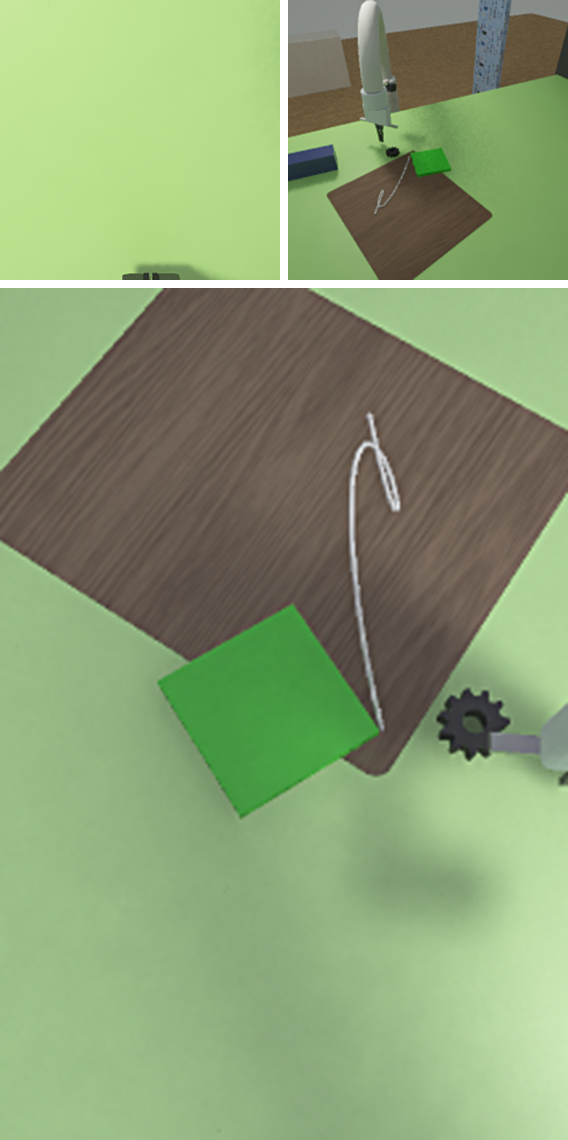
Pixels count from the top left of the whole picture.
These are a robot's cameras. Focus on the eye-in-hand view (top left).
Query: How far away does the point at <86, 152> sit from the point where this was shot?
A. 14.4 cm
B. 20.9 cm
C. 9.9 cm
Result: A. 14.4 cm
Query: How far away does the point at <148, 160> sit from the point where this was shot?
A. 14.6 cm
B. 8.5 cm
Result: A. 14.6 cm
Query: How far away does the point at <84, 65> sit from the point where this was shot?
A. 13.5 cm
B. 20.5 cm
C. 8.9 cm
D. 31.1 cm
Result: A. 13.5 cm
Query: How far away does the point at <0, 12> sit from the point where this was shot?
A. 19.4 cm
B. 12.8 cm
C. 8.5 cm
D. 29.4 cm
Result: B. 12.8 cm
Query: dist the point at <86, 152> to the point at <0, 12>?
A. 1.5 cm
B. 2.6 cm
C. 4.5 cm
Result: C. 4.5 cm
